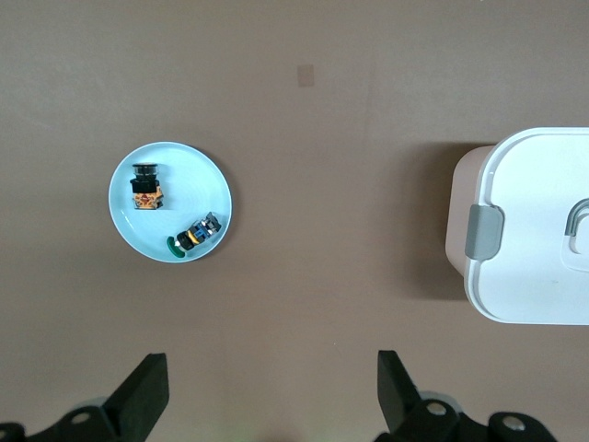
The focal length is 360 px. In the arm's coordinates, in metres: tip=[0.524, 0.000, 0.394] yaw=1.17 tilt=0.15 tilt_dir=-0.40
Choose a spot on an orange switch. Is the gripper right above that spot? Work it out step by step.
Orange switch: at (145, 189)
Spot straight below the gripper: (290, 202)
Offset right in the image ≈ -0.208 m
Offset up in the image ≈ 0.030 m
Image right, in the arm's axes = (cos(yaw), sin(yaw)) = (cos(1.17), sin(1.17)) = (0.390, 0.921)
Image up, in the arm's axes = (-sin(yaw), cos(yaw)) = (-0.921, 0.390)
Move = offset right × image right + offset up × image up = -0.208 × (0.390, 0.921) + 0.030 × (-0.921, 0.390) = (-0.109, -0.180) m
Target = tip + move = (0.524, 0.000) + (-0.109, -0.180) = (0.415, -0.180) m
Length of the move = √((-0.109)² + (-0.180)²) = 0.210 m
Lined up (within 0.02 m)? 0.210 ≥ 0.02, so no
